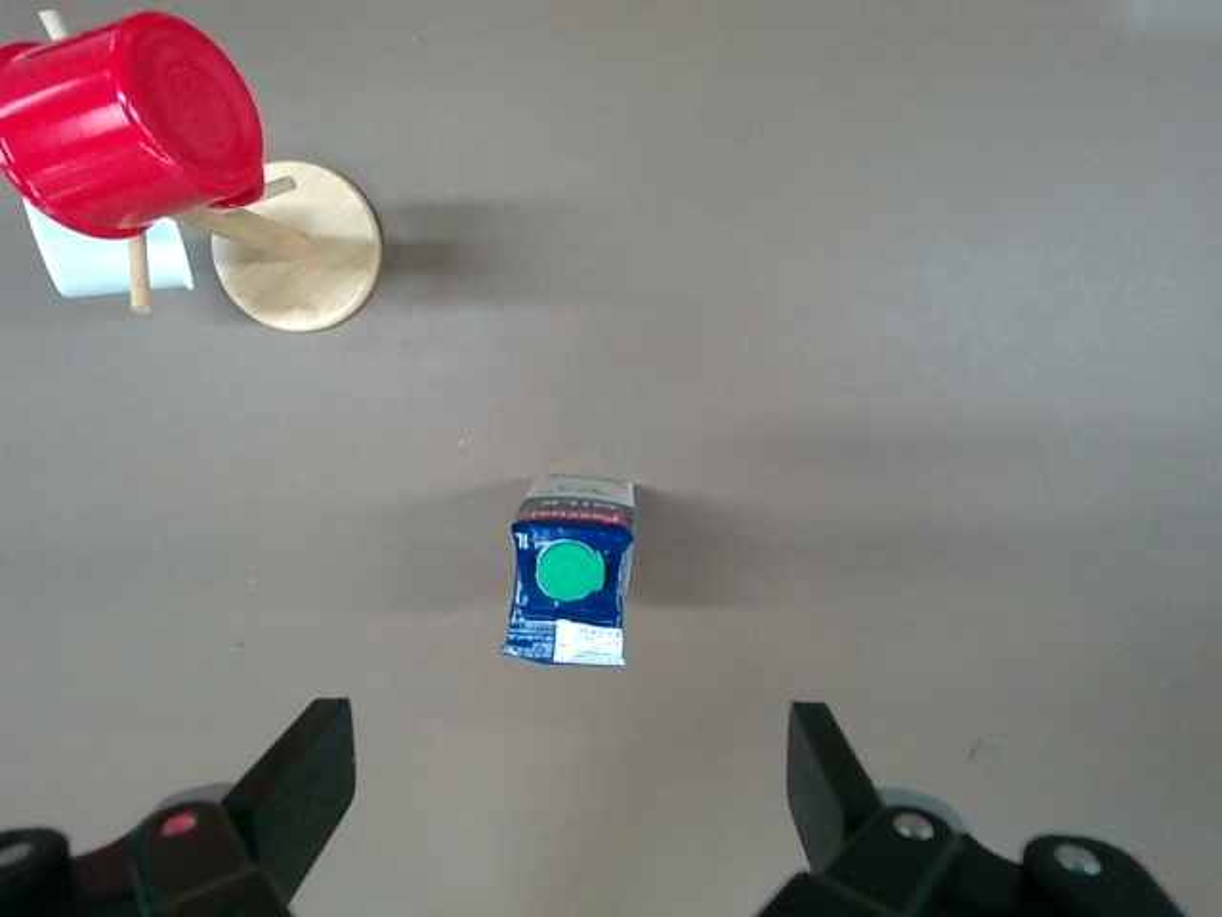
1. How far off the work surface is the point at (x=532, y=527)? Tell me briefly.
Relative to the work surface, the height of the point at (x=532, y=527) is 18.8cm.
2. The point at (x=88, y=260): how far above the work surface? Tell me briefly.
Relative to the work surface, the height of the point at (x=88, y=260) is 16.6cm.
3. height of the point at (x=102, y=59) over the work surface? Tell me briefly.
Relative to the work surface, the height of the point at (x=102, y=59) is 30.4cm.
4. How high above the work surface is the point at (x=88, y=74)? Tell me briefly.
The point at (x=88, y=74) is 30.4cm above the work surface.
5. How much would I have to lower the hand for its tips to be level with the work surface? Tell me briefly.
To bring its tips level with the work surface, the hand must descend 43.0cm.
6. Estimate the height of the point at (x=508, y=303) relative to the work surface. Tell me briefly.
The point at (x=508, y=303) is 0.0cm above the work surface.
